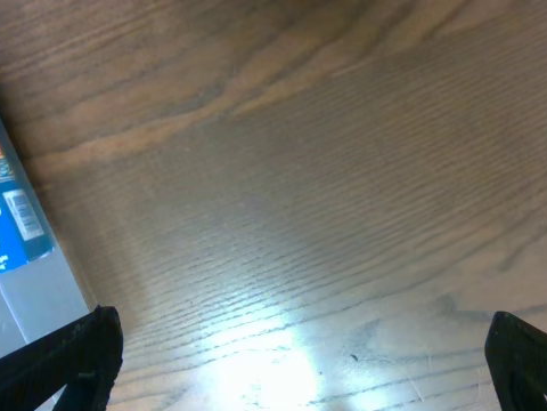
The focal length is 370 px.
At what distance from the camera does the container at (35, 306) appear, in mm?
294
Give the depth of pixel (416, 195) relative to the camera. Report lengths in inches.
10.4
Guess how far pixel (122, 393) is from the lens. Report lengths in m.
0.303
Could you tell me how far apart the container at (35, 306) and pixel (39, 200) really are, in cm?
8.1
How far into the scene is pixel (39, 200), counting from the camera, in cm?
28.4
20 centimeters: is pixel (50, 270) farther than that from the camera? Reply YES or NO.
YES
